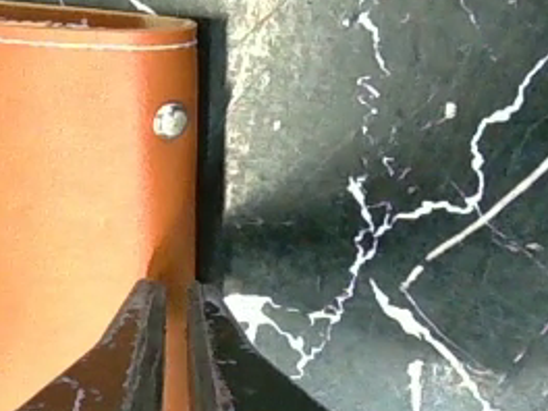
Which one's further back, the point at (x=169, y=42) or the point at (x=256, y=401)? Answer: point at (x=169, y=42)
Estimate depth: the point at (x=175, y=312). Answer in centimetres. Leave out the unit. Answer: 15.4
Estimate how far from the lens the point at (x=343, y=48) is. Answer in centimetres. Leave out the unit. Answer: 13.9
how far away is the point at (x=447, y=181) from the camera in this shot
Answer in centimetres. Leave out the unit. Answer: 14.0
